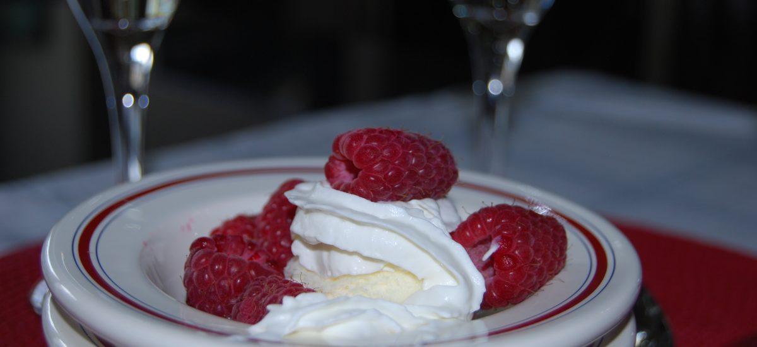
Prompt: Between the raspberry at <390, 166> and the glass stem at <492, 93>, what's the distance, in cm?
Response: 13cm.

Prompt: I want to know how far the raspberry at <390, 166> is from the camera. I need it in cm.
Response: 22cm.

